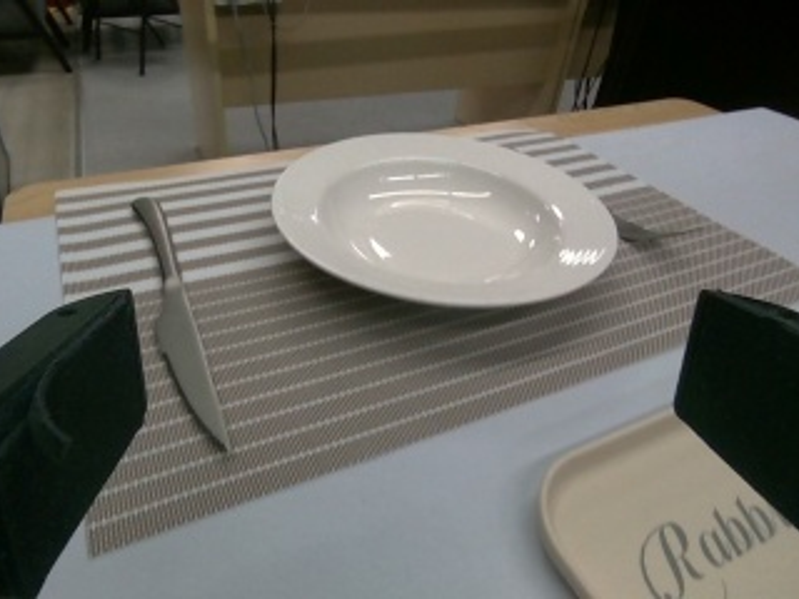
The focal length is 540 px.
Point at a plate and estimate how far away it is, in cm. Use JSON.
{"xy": [438, 218], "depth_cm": 38.2}
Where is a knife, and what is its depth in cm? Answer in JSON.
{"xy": [173, 330], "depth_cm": 28.5}
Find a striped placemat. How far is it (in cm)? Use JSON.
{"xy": [353, 370], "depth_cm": 27.2}
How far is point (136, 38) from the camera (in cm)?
328.7
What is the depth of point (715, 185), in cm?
46.3
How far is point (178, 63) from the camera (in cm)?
290.8
